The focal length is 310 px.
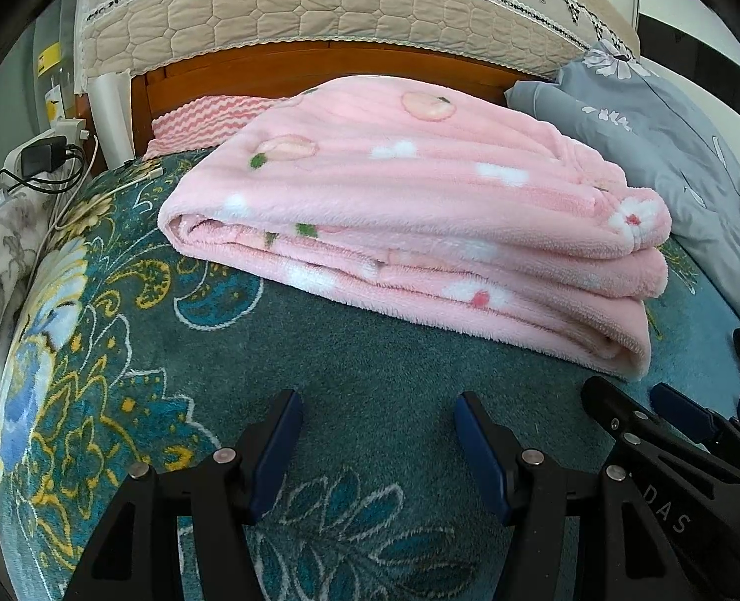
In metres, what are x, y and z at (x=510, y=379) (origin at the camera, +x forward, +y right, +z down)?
(0.122, 0.062, 0.034)

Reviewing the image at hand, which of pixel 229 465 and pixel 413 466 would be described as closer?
pixel 229 465

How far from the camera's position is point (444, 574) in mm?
69

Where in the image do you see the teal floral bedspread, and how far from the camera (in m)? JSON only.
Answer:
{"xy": [378, 390], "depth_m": 0.116}

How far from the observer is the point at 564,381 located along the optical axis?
121 mm

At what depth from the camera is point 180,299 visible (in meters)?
0.140

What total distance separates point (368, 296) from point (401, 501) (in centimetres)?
8.4

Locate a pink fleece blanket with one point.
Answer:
(408, 211)

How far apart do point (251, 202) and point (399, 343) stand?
88 mm

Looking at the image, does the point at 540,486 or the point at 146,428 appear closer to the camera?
the point at 540,486

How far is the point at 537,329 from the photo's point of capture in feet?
0.404

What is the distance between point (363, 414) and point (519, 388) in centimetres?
6.9

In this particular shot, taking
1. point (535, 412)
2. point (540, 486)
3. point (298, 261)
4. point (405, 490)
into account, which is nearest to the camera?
point (540, 486)

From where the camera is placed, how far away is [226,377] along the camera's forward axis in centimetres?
11.4

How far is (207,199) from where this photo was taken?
0.397 feet

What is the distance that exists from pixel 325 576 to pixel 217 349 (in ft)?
0.334

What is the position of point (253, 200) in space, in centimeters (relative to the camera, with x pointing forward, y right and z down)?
(11.7, -4.9, -4.3)

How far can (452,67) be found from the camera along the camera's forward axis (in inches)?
19.04

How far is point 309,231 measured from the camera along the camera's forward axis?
0.410 ft

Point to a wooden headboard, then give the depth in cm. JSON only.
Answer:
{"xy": [279, 72], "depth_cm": 38.3}
